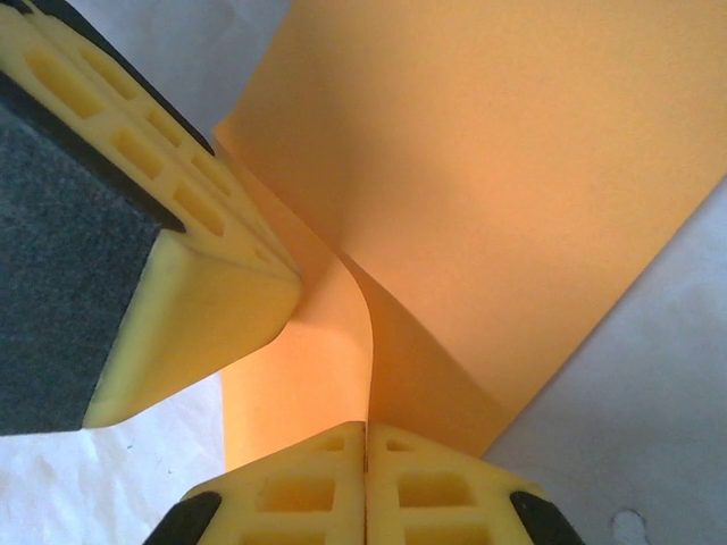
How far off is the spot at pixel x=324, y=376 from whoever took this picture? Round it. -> 0.10 meters.
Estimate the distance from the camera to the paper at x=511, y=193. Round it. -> 0.08 meters.
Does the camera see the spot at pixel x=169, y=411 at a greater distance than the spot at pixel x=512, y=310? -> Yes.
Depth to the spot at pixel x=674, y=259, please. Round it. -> 0.07 meters.
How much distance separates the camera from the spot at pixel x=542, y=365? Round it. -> 0.08 meters.
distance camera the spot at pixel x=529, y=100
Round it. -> 0.08 meters.
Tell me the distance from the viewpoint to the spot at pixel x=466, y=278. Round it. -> 0.09 meters.
